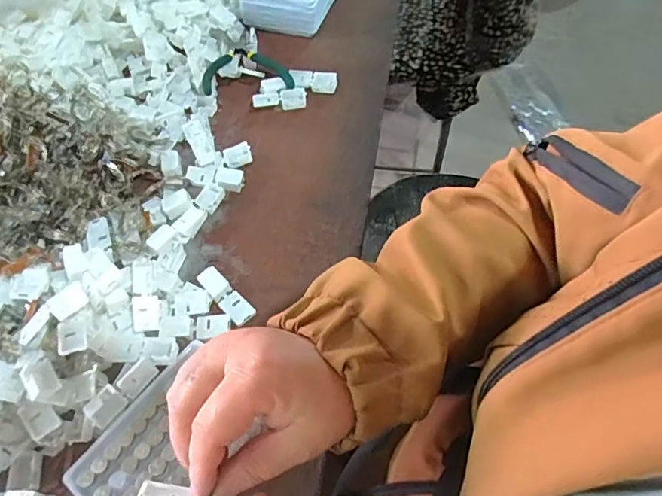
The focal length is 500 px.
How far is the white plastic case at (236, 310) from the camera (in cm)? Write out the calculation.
Opposite edges: (224, 295), (248, 320)
True span across the view: about 2.8 cm
Apparent span = sqrt((248 - 224)^2 + (320 - 295)^2) = 35 px
Depth = focal length * true span / apparent span = 500 * 2.8 / 35 = 40.0 cm
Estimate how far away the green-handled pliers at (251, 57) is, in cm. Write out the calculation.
Opposite edges: (201, 82), (292, 75)
True span across the view: about 9.8 cm
Apparent span = sqrt((292 - 201)^2 + (82 - 75)^2) = 91 px
Depth = focal length * true span / apparent span = 500 * 9.8 / 91 = 53.8 cm
